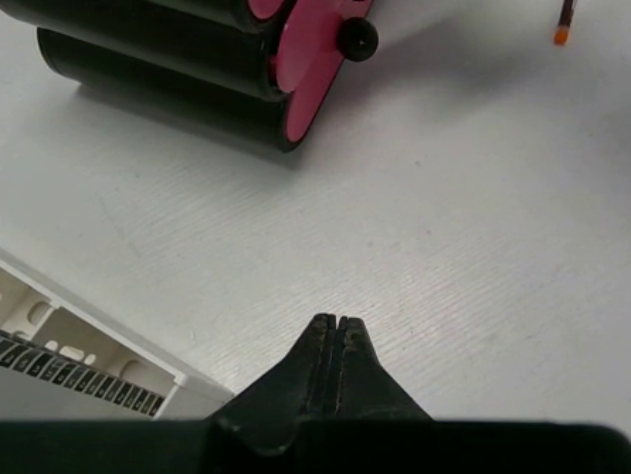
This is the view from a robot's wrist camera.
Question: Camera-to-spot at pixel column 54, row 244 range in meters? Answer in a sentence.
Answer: The camera is 0.409 m from the spot at pixel column 54, row 244.

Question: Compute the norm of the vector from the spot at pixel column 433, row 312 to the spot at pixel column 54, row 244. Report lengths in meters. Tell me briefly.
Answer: My estimate is 0.270 m.

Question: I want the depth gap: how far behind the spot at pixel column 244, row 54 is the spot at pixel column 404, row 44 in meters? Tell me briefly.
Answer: 0.131 m.

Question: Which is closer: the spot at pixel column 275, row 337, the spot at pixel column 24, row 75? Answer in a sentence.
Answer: The closer one is the spot at pixel column 275, row 337.

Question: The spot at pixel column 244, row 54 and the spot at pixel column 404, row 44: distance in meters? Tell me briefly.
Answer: Looks like 0.178 m.

